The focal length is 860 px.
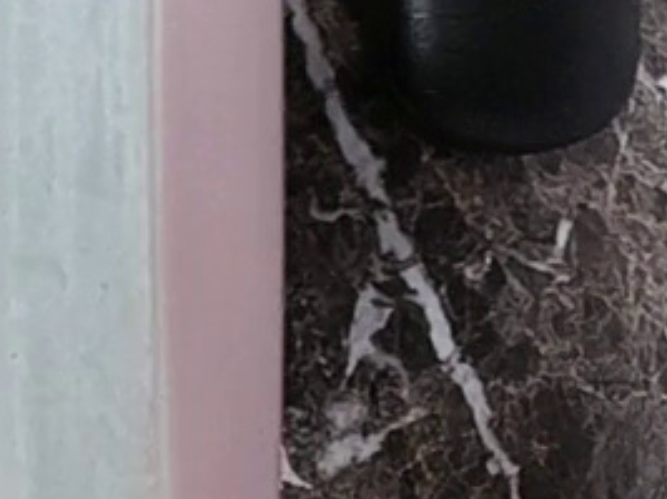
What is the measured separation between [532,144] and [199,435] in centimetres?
12.2

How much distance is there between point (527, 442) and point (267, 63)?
0.166 meters

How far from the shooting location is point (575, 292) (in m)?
0.213

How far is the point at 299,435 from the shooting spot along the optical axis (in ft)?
0.626

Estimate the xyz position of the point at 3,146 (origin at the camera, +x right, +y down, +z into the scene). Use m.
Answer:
(-0.050, -0.015, 0.124)

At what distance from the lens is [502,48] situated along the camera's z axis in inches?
6.55

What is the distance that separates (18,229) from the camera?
0.124 meters

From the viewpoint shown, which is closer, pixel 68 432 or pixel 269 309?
pixel 269 309

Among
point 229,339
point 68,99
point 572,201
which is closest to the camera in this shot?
point 229,339

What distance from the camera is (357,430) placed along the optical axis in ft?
0.641

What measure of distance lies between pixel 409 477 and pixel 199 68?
0.507 ft

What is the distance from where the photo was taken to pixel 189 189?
6.6cm

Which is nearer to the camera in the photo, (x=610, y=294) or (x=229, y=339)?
(x=229, y=339)

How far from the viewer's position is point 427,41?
164 millimetres

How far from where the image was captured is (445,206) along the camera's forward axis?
0.200 meters

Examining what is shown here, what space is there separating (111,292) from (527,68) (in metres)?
0.099

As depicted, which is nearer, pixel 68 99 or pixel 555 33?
pixel 68 99

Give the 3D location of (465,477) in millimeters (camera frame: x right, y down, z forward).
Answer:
(33, 56, 205)

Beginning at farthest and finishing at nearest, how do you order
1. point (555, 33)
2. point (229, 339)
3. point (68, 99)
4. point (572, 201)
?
point (572, 201), point (555, 33), point (68, 99), point (229, 339)

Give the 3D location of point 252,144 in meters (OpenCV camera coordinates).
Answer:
(-0.006, -0.008, 0.068)

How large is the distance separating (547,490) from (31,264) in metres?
0.149

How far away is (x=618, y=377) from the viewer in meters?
0.219

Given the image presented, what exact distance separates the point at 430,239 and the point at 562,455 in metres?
0.069
